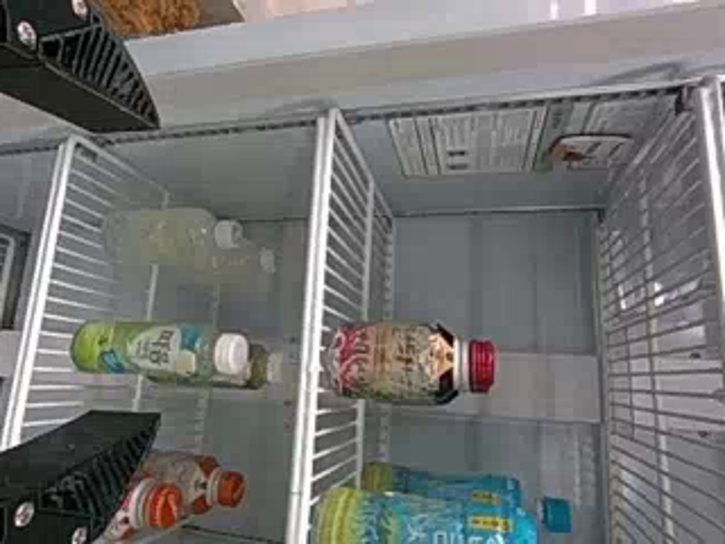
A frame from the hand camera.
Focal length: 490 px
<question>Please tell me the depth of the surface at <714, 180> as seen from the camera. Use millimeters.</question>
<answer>336 millimeters</answer>
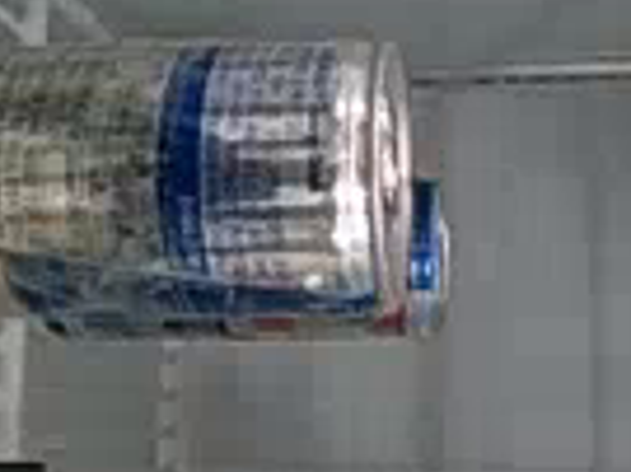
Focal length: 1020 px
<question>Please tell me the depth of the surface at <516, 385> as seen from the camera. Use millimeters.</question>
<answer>473 millimeters</answer>
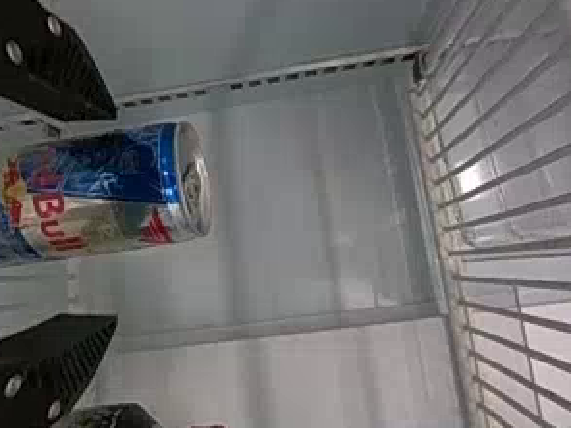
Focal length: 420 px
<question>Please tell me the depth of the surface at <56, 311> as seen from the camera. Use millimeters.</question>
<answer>302 millimeters</answer>
